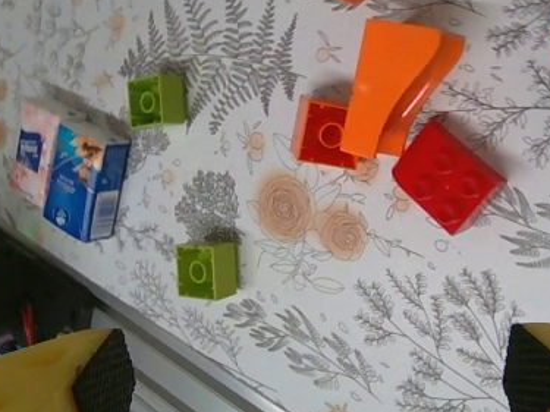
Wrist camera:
The packet at 74,173 is where the small red block at 448,176 has to end up. Which way does it move, left or right? Left.
Moving 12 cm along the pointing direction, do the gripper's fingertips undershoot the packet at 74,173? True or false? True.
Would the fingertips stop short of being level with the small red block at 448,176 if the gripper moved 32 cm the way it points? True or false? False.
